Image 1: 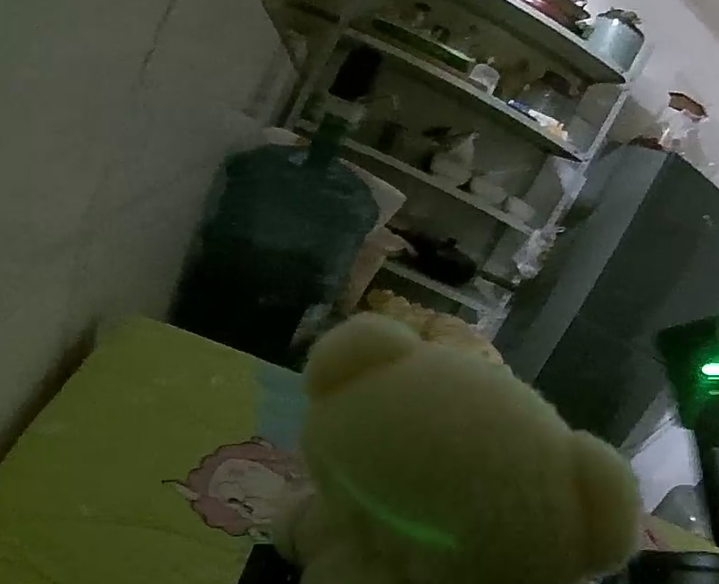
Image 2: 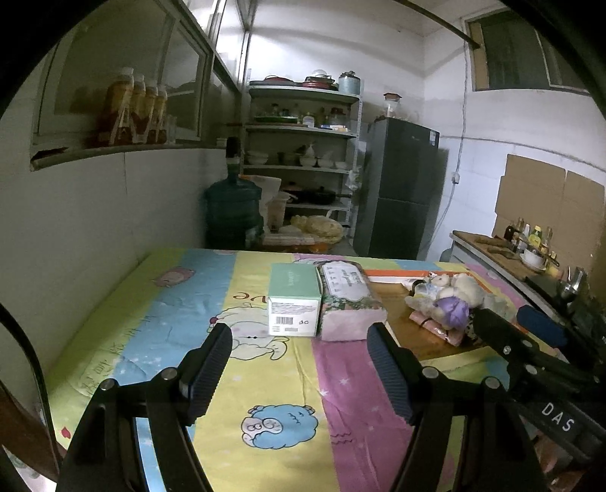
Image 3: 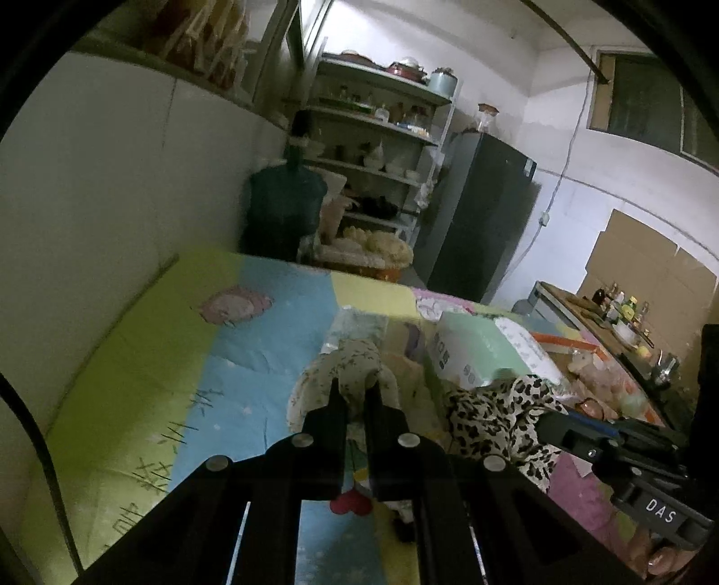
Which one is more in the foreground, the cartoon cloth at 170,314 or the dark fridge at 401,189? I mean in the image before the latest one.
cartoon cloth
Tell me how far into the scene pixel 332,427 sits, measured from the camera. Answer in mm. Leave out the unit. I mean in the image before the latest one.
188
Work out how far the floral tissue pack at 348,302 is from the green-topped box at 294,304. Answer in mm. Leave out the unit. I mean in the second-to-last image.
68
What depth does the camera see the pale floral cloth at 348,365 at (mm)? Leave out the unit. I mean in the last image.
108
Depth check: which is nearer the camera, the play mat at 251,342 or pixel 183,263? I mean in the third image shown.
play mat at 251,342
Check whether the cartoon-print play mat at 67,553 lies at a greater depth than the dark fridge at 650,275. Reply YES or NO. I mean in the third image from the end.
NO
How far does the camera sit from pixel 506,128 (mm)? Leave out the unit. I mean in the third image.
1862
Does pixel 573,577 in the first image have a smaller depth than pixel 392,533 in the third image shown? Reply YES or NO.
YES
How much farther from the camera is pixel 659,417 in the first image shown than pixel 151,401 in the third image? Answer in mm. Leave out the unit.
1993
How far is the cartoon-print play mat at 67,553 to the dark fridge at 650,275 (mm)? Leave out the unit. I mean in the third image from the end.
2055
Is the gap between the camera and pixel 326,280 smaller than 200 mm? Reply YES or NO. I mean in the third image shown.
NO
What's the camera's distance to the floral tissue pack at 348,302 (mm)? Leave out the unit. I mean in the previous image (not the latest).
284
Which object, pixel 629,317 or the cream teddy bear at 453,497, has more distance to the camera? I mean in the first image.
pixel 629,317
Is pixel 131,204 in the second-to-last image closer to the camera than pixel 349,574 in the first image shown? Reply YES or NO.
NO
